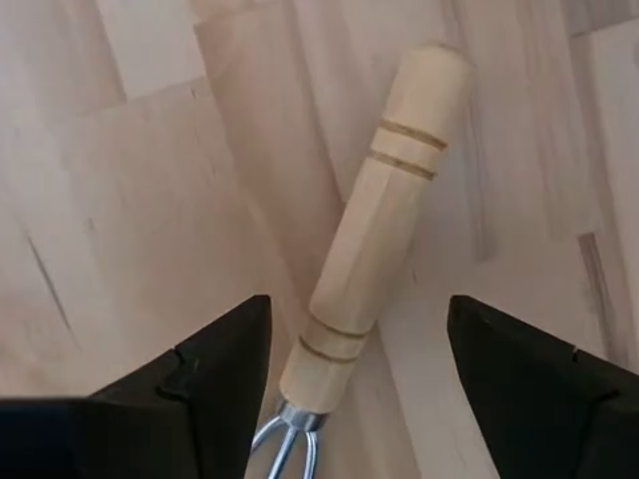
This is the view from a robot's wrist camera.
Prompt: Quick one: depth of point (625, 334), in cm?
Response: Point (625, 334) sits about 11.9 centimetres away.

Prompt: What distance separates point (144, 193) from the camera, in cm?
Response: I'd estimate 11.7 centimetres.

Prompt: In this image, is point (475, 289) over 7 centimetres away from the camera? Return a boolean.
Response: True

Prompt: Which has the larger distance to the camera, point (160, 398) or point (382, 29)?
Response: It's point (382, 29).

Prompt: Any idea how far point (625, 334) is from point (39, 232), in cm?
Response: roughly 16.6 centimetres

